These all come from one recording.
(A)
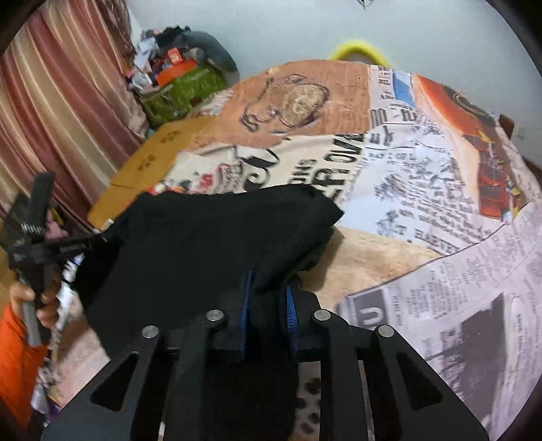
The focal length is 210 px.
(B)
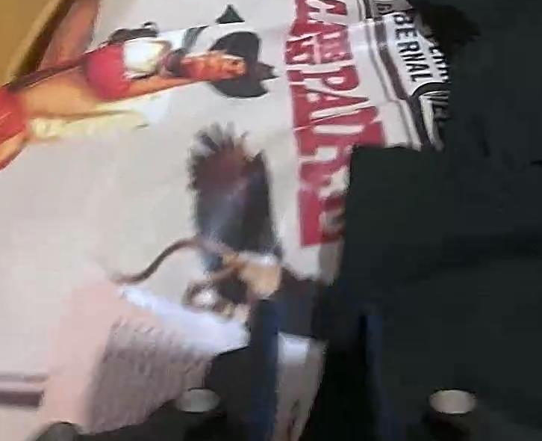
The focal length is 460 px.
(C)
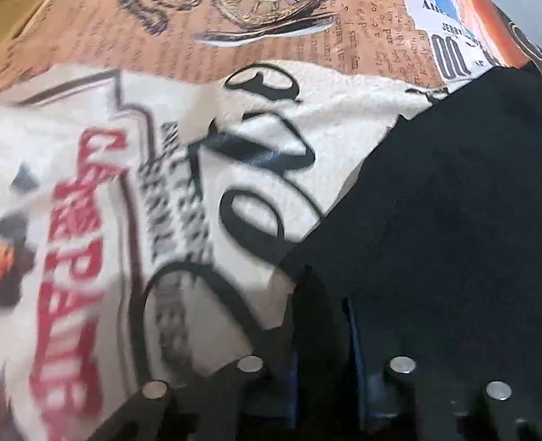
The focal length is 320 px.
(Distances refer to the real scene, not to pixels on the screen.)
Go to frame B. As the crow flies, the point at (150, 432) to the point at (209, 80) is 17.5 centimeters.
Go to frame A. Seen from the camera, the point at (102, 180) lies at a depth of 113.4 centimeters.
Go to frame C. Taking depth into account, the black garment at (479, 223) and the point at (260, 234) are 10.7 centimeters apart.
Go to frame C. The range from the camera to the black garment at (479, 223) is 12.9 centimeters.
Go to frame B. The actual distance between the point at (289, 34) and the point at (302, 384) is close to 19.1 centimeters.
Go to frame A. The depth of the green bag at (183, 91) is 107.1 centimeters.
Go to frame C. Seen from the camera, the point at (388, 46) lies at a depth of 23.1 centimeters.
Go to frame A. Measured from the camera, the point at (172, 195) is 26.4 centimeters away.
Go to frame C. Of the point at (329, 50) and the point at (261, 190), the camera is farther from the point at (329, 50).
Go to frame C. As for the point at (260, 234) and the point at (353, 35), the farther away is the point at (353, 35).
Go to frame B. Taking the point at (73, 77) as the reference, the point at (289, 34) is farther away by 4.2 centimeters.
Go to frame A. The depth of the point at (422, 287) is 11.0 centimeters.
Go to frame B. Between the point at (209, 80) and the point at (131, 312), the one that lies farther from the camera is the point at (209, 80).
